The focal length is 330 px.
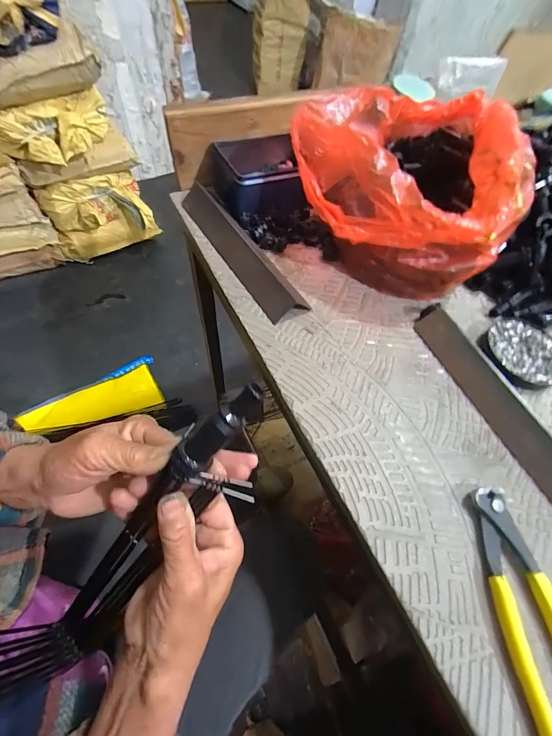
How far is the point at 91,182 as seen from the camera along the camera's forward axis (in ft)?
4.48

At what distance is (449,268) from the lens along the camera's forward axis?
0.35 m

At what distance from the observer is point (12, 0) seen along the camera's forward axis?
914 millimetres

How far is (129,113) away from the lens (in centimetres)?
176.8

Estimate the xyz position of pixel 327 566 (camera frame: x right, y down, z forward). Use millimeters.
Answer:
(131, 506, 838)

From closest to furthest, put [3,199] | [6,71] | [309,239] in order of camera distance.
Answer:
[309,239] → [6,71] → [3,199]

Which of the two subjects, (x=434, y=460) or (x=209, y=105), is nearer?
(x=434, y=460)

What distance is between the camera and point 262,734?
2.341 ft

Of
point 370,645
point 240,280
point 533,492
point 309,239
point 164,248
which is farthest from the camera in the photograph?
point 164,248

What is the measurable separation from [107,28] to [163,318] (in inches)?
53.19

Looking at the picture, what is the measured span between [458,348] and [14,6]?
146.6 cm

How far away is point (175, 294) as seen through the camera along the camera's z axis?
145.5 centimetres

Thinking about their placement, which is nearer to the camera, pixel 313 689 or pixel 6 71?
pixel 313 689

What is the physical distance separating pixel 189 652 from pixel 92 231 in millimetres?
1695

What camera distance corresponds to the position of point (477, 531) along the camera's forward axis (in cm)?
26.7

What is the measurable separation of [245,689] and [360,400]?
324 mm

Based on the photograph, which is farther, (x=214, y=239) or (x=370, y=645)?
(x=370, y=645)

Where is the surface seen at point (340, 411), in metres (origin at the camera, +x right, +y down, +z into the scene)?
(0.061, 0.041, 0.311)

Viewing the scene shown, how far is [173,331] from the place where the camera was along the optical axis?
1.37 meters

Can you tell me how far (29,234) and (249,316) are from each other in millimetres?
1480

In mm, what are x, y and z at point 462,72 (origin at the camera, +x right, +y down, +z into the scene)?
(268, -425, 473)

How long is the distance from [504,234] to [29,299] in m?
1.68

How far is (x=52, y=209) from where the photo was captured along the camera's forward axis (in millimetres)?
1345
